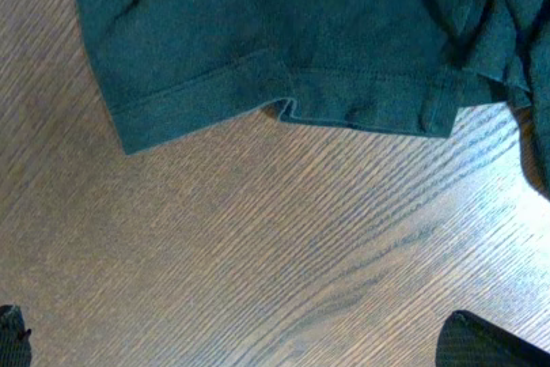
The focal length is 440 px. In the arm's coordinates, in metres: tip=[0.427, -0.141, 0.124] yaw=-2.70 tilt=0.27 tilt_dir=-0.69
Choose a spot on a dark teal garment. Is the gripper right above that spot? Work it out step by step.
Dark teal garment: at (370, 27)
Spot straight below the gripper: (263, 191)
Error right in the image ≈ 0.047 m
Error up in the image ≈ 0.078 m
Image right, in the arm's axes = (cos(yaw), sin(yaw)) = (cos(-2.70), sin(-2.70)) = (-0.904, -0.427)
Image up, in the arm's axes = (-sin(yaw), cos(yaw)) = (0.427, -0.904)
Move = error right · image right + error up · image up = 0.047 · (-0.904, -0.427) + 0.078 · (0.427, -0.904) = (-0.009, -0.091) m
Target = tip + move = (0.427, -0.141) + (-0.009, -0.091) = (0.418, -0.232) m
Distance to move = √((-0.009)² + (-0.091)²) = 0.091 m
Lined up (within 0.02 m)? 0.091 ≥ 0.02, so no
